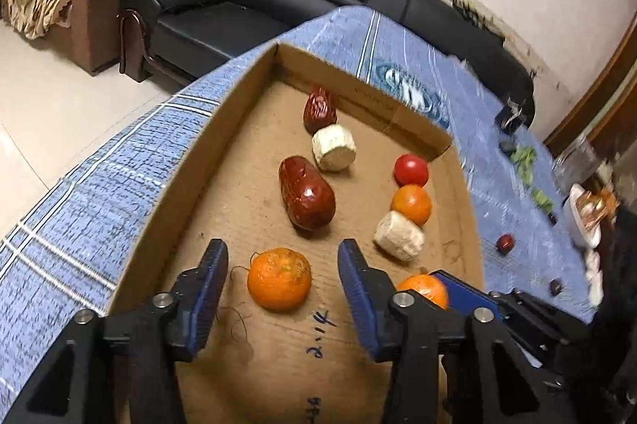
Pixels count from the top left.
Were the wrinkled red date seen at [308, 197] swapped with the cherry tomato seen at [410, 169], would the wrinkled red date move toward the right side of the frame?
yes
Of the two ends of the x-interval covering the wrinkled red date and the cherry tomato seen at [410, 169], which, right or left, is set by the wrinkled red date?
left
